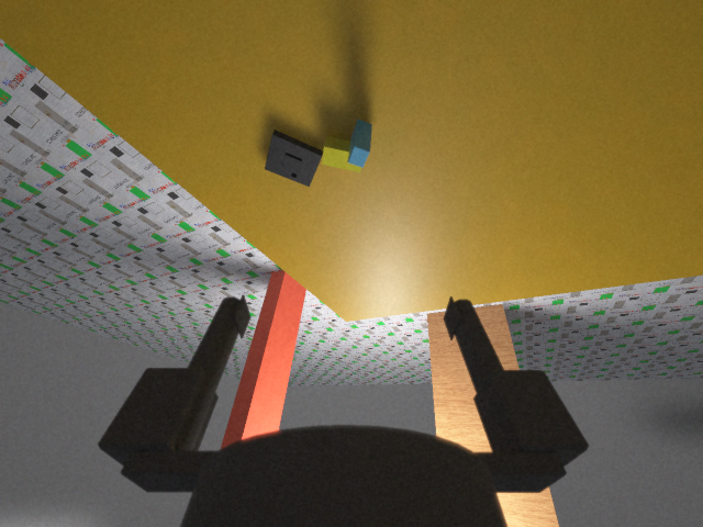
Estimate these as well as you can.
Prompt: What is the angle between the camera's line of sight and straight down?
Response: about 55 degrees

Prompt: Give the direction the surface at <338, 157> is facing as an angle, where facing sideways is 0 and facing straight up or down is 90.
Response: about 90 degrees

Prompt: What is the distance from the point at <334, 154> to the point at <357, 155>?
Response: about 5.1 cm

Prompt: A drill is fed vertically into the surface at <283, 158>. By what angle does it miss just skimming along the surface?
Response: about 88 degrees

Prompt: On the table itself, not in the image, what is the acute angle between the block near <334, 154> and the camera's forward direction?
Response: about 83 degrees

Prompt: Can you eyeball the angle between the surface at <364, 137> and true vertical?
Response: about 0 degrees

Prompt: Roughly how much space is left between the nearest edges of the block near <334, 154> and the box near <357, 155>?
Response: about 0.6 cm

